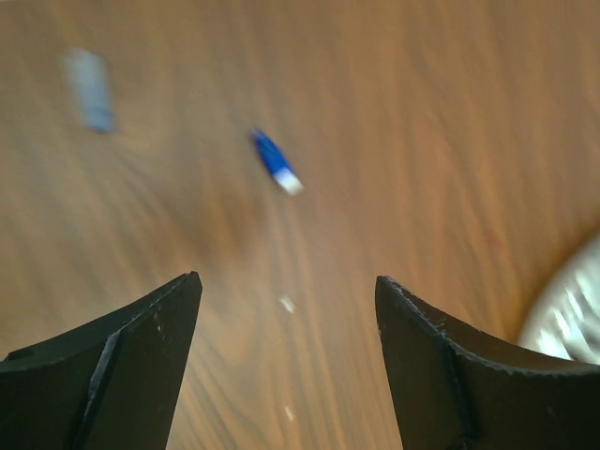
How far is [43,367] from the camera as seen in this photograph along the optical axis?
64mm

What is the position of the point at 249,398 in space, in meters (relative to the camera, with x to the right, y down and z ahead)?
(-0.041, 0.124, 0.263)

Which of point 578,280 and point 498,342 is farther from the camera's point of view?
point 578,280

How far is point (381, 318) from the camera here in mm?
142

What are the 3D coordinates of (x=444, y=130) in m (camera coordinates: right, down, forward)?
(0.111, -0.078, 0.291)

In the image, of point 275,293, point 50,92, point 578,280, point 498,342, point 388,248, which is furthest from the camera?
point 578,280

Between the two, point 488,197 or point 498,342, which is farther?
point 488,197

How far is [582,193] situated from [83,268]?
424 millimetres

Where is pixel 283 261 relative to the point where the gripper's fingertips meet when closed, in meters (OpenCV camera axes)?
(-0.008, -0.001, 0.112)

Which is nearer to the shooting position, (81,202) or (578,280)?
(81,202)

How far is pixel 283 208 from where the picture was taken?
25.7cm

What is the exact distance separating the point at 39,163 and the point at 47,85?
45 millimetres

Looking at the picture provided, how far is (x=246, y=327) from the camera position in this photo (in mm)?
257

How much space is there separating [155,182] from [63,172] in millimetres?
51

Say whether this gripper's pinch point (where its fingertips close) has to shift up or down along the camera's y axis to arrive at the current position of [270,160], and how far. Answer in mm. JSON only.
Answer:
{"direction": "up", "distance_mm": 69}

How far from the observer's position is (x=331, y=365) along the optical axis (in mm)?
281

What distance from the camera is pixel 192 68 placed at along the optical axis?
0.753 feet

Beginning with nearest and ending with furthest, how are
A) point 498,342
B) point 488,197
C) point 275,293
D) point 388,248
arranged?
point 498,342 < point 275,293 < point 388,248 < point 488,197

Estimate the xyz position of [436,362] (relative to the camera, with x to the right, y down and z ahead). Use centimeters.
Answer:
(3.0, 3.1, 8.3)

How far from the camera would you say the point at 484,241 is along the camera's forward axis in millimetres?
315

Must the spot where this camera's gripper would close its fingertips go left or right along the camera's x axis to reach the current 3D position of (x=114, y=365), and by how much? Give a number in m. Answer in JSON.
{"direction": "left", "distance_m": 0.036}

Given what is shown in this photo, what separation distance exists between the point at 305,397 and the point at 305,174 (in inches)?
6.57

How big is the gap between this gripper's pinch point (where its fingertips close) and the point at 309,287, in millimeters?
122

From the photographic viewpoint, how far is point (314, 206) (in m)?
0.263

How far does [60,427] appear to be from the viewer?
0.214 ft

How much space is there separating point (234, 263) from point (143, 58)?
14.0 cm

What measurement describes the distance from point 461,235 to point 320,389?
170 mm
